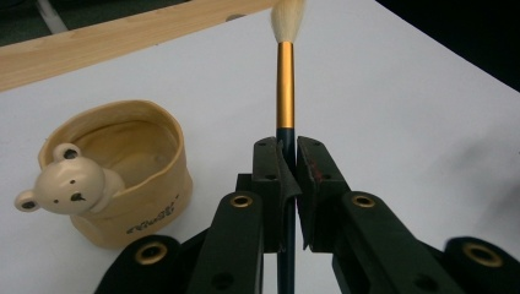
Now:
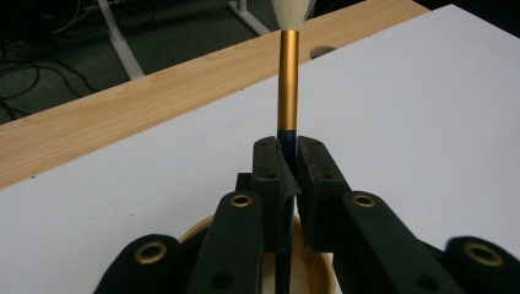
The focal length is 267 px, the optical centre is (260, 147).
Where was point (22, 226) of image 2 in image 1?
out of view
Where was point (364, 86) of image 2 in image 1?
[266, 45]
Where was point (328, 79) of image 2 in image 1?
[235, 39]
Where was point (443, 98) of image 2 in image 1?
[329, 57]
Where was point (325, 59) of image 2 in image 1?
[239, 24]
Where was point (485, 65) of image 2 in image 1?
[366, 34]
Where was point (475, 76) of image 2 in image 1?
[357, 42]
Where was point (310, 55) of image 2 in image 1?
[226, 20]
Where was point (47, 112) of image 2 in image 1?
out of view
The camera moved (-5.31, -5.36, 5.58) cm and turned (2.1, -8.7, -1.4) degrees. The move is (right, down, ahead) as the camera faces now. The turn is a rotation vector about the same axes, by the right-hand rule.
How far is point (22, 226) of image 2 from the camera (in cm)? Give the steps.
Match in image 1: out of view, so can't triangulate
Depth ≈ 19.4 cm
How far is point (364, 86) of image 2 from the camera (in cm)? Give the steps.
Match in image 1: (266, 45)
Lens distortion: small
Corrected for the turn = (266, 45) rotated by (-2.1, 8.7, 1.4) degrees = (309, 55)
Shift in x = 309 − 364 = -55 px
Pixels from centre = 309 − 260 = 49 px
Depth = (focal length × move right − pixels from centre × move ahead) / shift = (267 × (-5.31) − 49 × 5.58) / (-55) = (-1417.77 − 273.42) / (-55) = -1691.19 / (-55) = 30.7 cm
